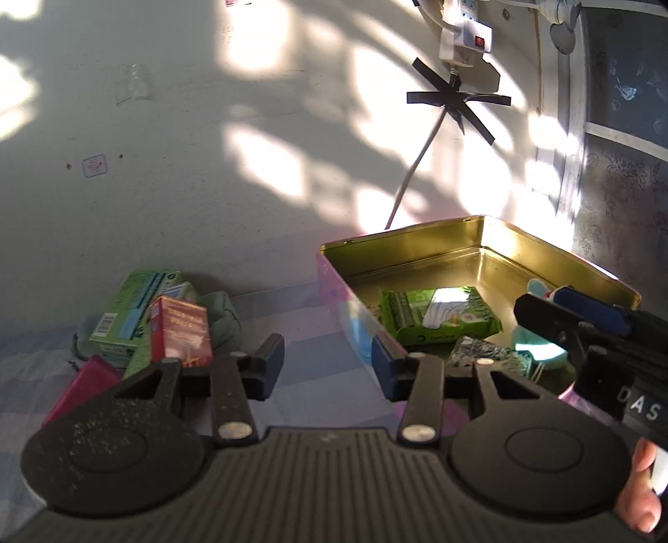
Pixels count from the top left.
What is the depth value of the green pouch at <221, 317>?
=> ~31.3 cm.
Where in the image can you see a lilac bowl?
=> I can't see the lilac bowl here.
how far apart the spot at <211, 46> and the spot at <537, 399>
=> ~40.0 cm.
Checking: how far is the red box from my camera right now?
=> ~25.0 cm.
For this image, determine the depth of the open gold tin at <479, 249>.
=> ~48.4 cm.
At which pixel can you see a green box, and how far away, in cm?
=> <134, 309>, 29.9 cm
